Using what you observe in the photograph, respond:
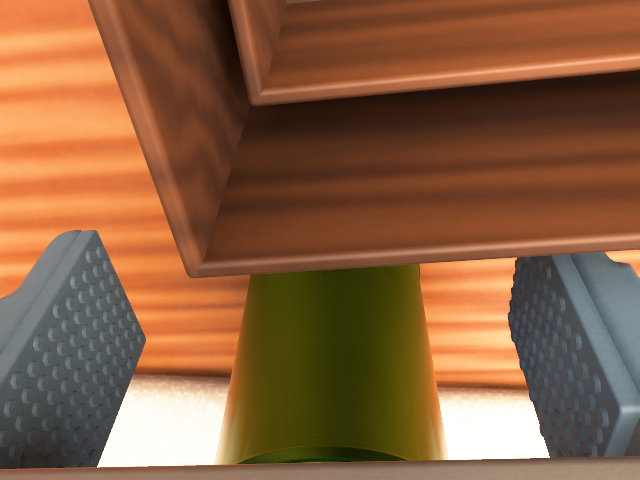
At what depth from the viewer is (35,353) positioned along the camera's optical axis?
0.100 metres

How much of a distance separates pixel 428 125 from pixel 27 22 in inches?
4.53

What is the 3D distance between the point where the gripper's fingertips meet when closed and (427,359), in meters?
0.044

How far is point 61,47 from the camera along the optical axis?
150 millimetres

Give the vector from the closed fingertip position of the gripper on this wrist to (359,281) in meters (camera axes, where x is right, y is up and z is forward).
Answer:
(0.013, -0.003, 0.023)

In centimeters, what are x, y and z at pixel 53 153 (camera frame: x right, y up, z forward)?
(-8.4, 2.7, 17.2)

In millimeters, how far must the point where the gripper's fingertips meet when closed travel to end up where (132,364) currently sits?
51

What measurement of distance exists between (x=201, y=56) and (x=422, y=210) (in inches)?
1.62

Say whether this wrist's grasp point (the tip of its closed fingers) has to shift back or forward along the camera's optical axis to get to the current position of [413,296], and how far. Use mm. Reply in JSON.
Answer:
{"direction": "forward", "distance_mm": 34}

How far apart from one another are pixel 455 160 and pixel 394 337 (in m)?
0.065

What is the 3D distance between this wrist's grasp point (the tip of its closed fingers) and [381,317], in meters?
0.026

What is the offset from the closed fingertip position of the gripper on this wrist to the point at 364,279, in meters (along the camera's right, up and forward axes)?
(0.015, -0.002, 0.024)

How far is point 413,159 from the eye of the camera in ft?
0.303

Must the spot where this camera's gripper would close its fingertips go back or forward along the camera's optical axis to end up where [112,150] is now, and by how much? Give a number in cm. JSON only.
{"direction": "forward", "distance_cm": 3.9}

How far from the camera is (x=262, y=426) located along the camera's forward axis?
0.122 metres

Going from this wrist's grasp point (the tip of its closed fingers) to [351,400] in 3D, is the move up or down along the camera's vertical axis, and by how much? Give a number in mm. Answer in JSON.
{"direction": "down", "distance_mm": 27}

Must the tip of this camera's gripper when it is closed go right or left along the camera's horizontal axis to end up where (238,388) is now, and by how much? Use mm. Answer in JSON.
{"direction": "left", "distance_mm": 19}

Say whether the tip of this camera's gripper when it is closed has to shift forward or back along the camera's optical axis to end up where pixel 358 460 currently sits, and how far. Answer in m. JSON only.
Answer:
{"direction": "back", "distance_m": 0.020}

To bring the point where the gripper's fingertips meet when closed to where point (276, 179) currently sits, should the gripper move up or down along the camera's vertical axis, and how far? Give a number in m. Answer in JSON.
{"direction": "up", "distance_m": 0.019}

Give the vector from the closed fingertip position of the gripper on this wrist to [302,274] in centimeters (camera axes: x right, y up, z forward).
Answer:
(-0.3, -0.1, 2.6)
